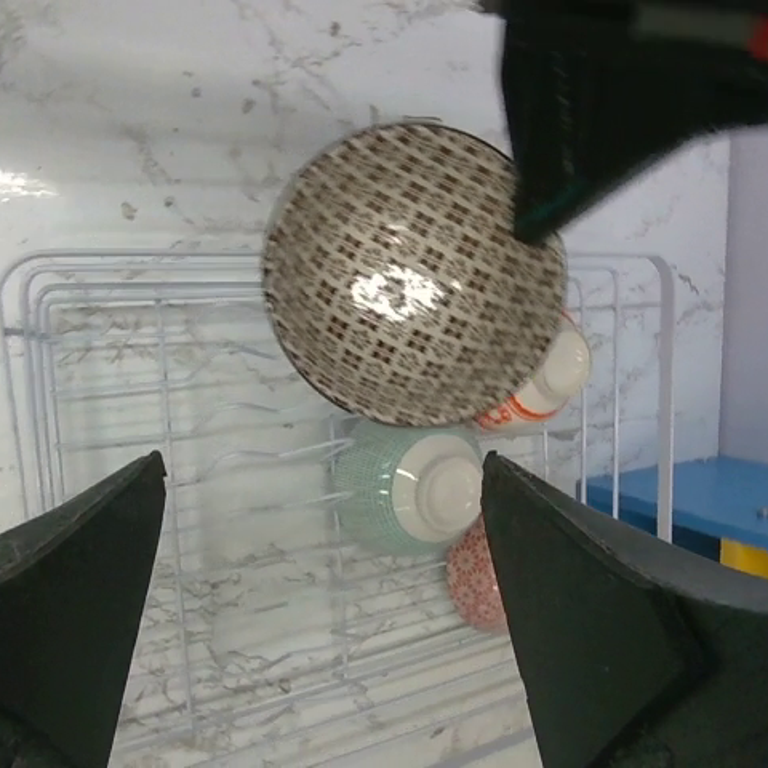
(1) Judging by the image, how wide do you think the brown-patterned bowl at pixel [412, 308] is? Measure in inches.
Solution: About 4.0 inches.
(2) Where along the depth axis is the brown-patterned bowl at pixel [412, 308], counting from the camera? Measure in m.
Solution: 0.218 metres or so.
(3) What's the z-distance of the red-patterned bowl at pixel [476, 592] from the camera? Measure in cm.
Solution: Approximately 44.5 centimetres.
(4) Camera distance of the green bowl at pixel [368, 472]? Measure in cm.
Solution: 39.7 centimetres.
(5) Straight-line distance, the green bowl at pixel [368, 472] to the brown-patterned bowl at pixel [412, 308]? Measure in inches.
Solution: About 7.7 inches apart.
